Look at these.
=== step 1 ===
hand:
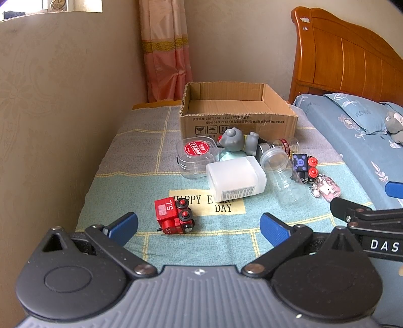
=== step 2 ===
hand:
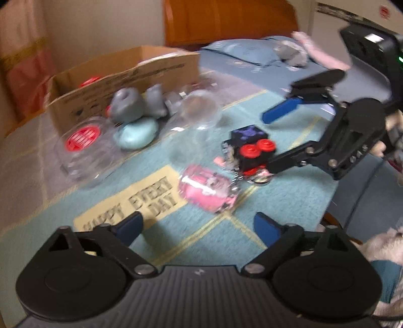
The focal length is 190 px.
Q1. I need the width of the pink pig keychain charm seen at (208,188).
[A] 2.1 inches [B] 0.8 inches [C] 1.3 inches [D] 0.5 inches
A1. C

